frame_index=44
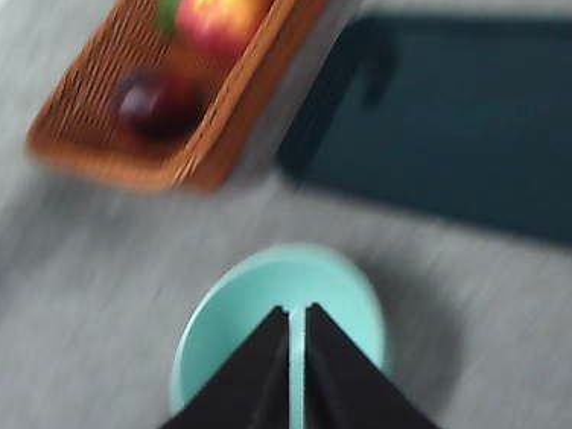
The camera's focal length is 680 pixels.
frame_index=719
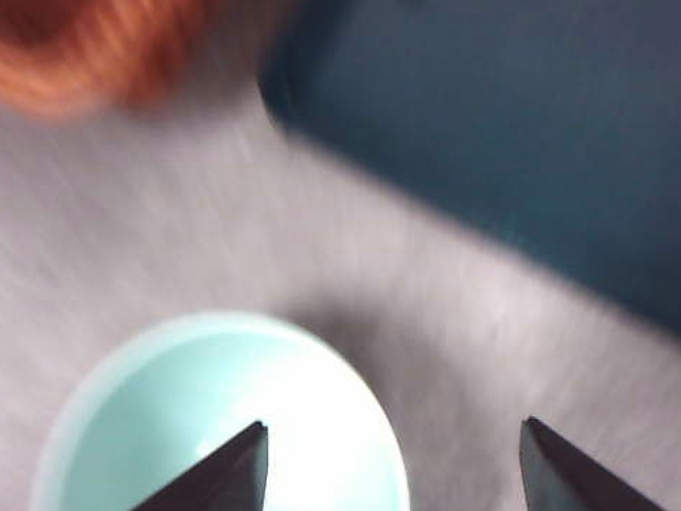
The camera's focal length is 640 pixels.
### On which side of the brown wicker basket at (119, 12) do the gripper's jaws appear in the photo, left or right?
Right.

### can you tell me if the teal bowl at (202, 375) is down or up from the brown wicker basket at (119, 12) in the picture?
Down.

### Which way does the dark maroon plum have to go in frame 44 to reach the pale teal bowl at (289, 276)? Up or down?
Down.

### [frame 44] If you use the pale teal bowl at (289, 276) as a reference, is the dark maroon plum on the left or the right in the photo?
Left.

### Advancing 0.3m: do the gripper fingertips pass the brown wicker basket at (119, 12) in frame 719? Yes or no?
Yes.

